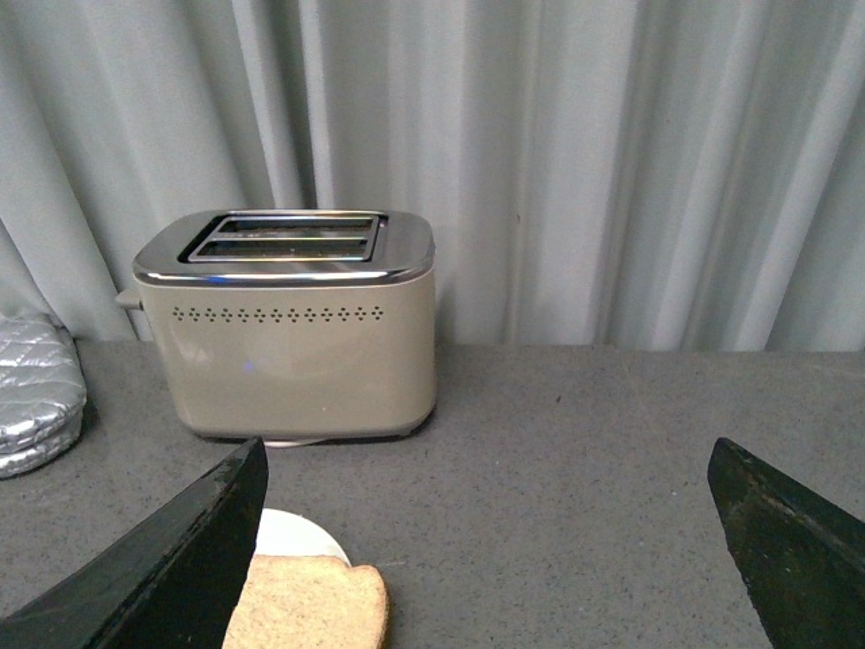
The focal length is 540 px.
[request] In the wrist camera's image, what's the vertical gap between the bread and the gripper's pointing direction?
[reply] Shift 25.9 centimetres down to line up.
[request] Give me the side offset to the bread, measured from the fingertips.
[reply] 9.6 centimetres to the left, more or less.
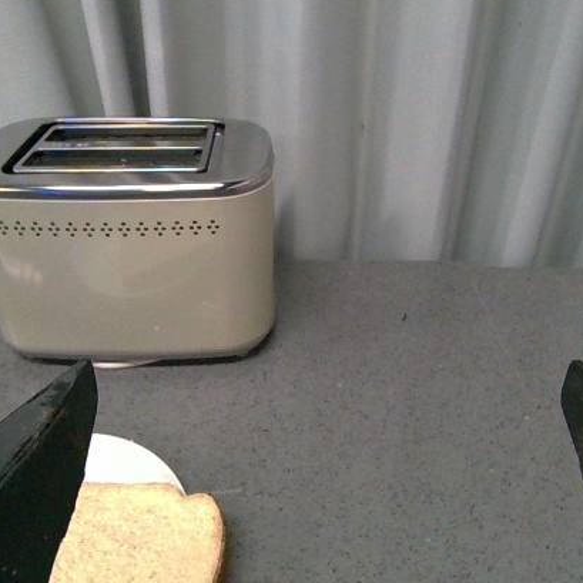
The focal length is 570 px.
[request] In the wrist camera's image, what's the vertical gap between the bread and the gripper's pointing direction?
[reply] Shift 25.7 centimetres down to line up.
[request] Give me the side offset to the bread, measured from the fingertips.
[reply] 8.8 centimetres to the left, more or less.
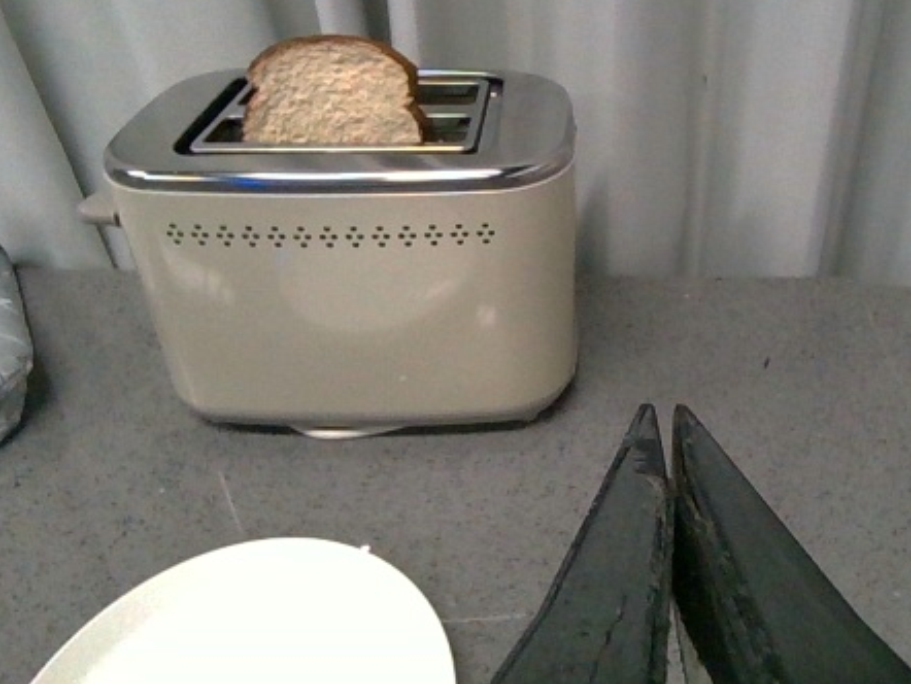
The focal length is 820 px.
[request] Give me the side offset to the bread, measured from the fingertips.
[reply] 14.2 centimetres to the left, more or less.
